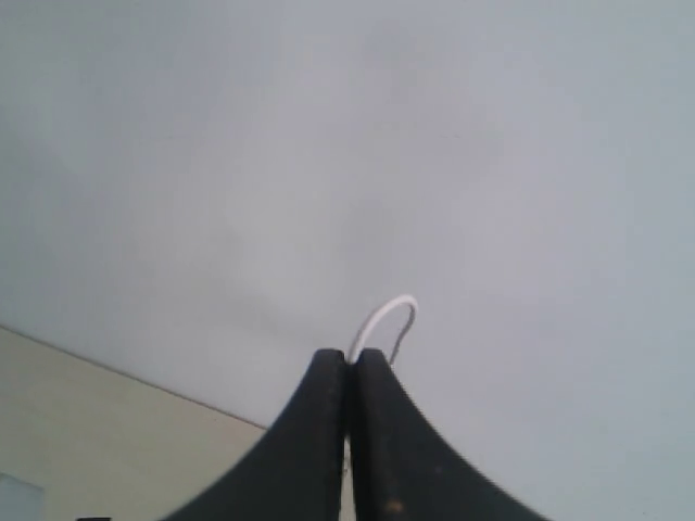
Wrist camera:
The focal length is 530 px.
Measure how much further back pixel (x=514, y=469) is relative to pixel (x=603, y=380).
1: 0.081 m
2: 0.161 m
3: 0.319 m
1: 0.081 m
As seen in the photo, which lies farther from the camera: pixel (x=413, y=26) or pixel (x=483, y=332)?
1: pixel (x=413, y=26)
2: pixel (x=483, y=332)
2: pixel (x=483, y=332)
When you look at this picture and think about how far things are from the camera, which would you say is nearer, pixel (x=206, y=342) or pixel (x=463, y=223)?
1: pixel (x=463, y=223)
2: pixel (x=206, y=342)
1: pixel (x=463, y=223)
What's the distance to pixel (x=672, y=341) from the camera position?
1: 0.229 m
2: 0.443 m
2: 0.443 m
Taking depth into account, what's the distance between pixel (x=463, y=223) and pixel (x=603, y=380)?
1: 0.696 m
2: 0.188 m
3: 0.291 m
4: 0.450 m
2: 0.188 m
